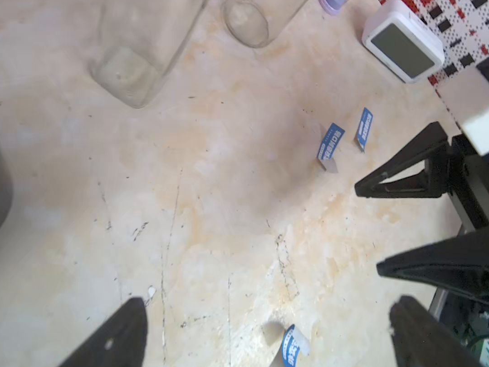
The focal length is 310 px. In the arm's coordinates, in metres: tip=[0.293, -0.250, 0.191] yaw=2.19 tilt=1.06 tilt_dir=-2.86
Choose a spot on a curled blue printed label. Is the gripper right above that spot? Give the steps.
Curled blue printed label: pixel (365, 124)
Where the gripper would land: (149, 318)
Gap right in the picture ≈ 0.269 m
Gap up in the picture ≈ 0.239 m
Picture right, in the arm's axes = (cos(yaw), sin(yaw)) = (cos(2.19), sin(2.19)) = (-0.580, 0.814)
Picture up, in the arm's axes = (-sin(yaw), cos(yaw)) = (-0.814, -0.580)
Move = gap right * picture right + gap up * picture up = 0.269 * (-0.580, 0.814) + 0.239 * (-0.814, -0.580) = (-0.351, 0.080) m
Goal = tip + move = (0.293, -0.250) + (-0.351, 0.080) = (-0.058, -0.170) m
Distance to move = sqrt((-0.351)^2 + 0.080^2) = 0.360 m
Lined up (within 0.02 m)? 0.360 >= 0.02, so no
